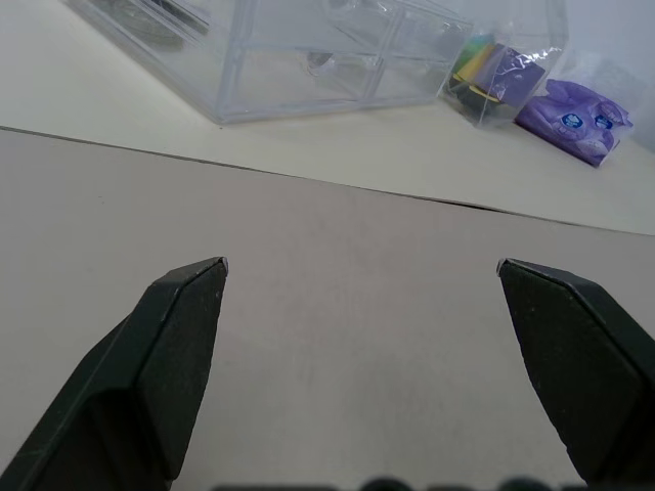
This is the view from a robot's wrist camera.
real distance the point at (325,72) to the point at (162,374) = 24.8 cm
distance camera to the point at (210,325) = 8.9 cm
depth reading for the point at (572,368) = 7.2 cm
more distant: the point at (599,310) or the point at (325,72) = The point at (325,72)
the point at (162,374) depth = 6.4 cm
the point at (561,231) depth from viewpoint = 28.5 cm
